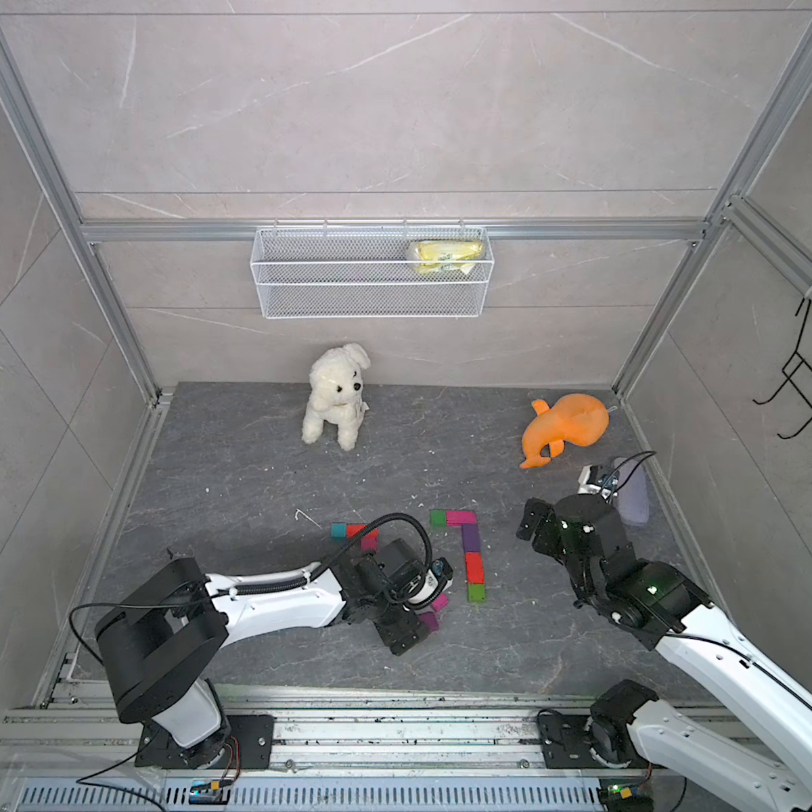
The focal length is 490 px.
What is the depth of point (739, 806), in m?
0.52
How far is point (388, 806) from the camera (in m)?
0.71
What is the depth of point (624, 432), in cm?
115.9
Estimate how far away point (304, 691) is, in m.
0.82
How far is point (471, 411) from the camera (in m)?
1.19
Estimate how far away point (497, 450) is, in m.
1.11
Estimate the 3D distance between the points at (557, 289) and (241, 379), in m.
0.76
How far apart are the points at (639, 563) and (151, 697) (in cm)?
53.8
